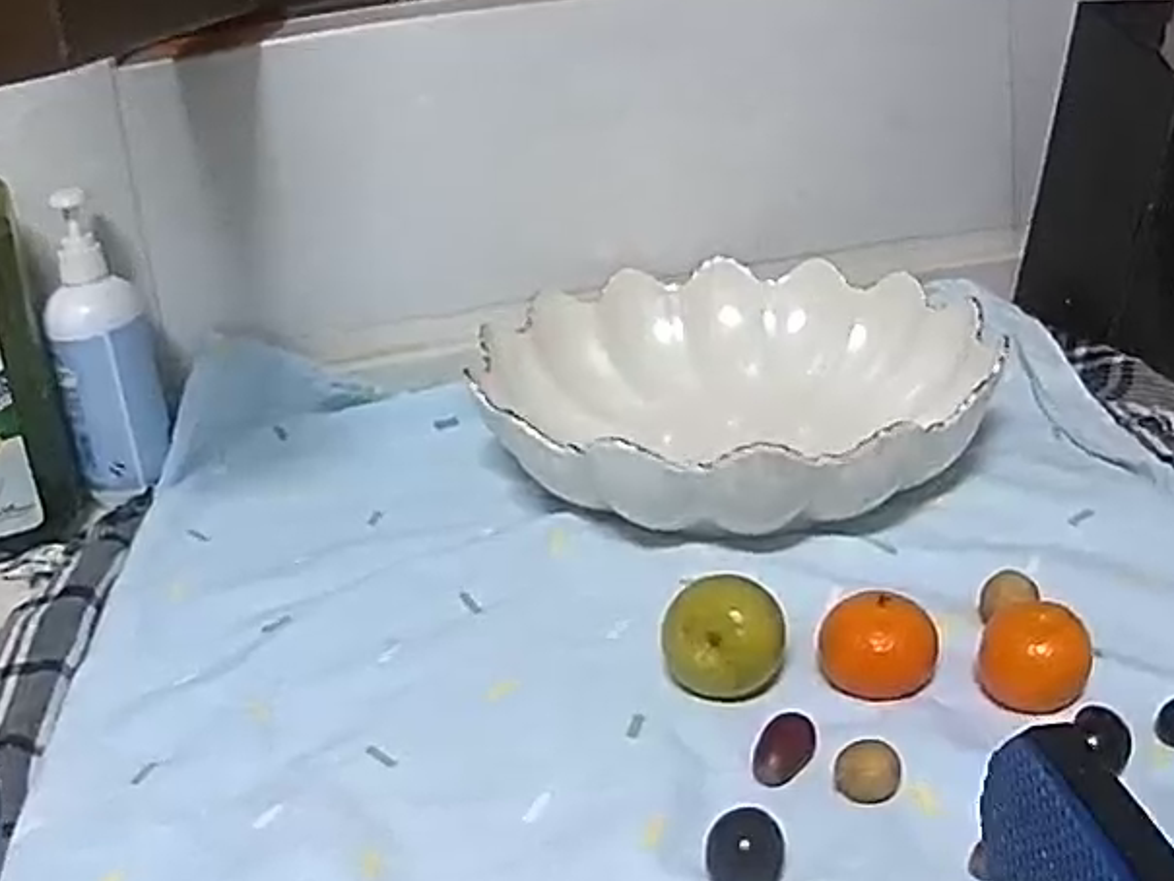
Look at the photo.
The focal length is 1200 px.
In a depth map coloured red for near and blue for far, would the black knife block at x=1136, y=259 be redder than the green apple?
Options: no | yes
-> no
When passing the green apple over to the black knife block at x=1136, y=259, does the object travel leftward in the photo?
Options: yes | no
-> no
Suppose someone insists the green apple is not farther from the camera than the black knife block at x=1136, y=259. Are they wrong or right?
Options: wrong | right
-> right
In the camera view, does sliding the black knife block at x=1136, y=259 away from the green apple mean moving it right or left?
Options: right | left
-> right
